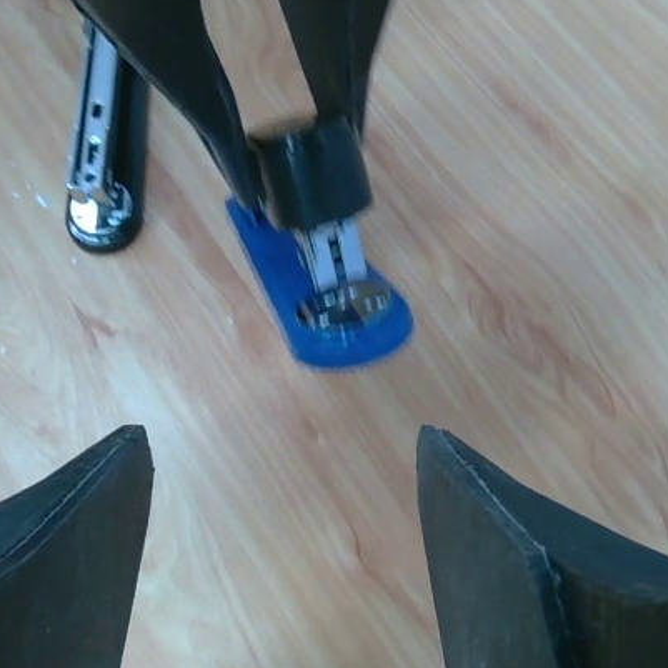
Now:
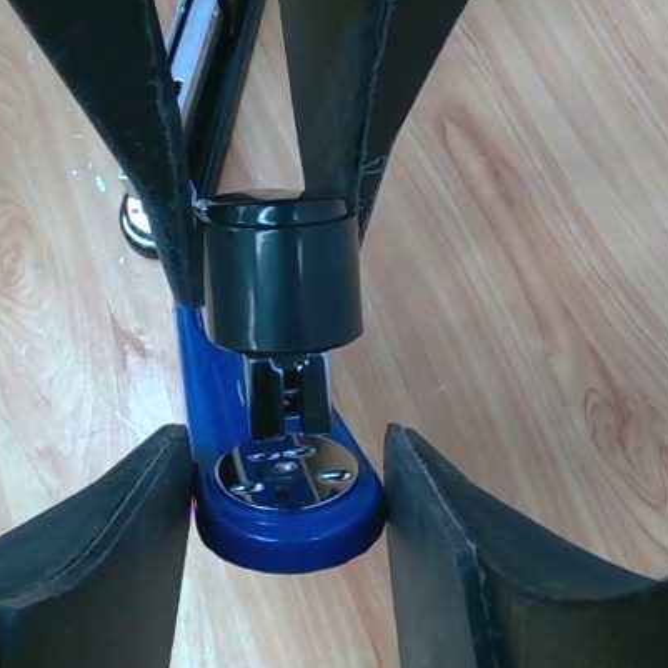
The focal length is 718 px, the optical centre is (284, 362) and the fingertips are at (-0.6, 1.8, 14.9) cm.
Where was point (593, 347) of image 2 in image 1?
[469, 263]
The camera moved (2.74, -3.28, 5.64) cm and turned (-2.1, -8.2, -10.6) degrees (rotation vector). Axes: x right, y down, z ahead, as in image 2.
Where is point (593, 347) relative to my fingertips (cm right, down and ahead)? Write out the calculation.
Match in image 1: (469, 263)
Lens distortion: small
Without the rotation = (469, 263) rotated by (2.1, 8.2, 10.6) degrees = (603, 278)
Parallax in y = 278 - 347 = -69 px
Pixels from centre = 278 - 362 = -84 px
Depth = (focal length * move down - pixels from centre * move ahead) / parallax = (718 * (-3.28) - (-84) * 5.64) / (-69) = (-2355.04 - (-473.76)) / (-69) = -1881.28 / (-69) = 27.3 cm
Right of the camera = (x - centre x) * depth / focal length = (593 - 284) * 27.3 / 718 = 11.7 cm
Down from the camera = (y - centre y) * depth / focal length = (347 - 362) * 27.3 / 718 = -0.6 cm
From the fingertips = (right, down, depth) - fingertips = (11.7, -0.6, 27.3) - (-0.6, 1.8, 14.9) = (12.3, -2.4, 12.4) cm
Would closing now pinch that exact spot? no
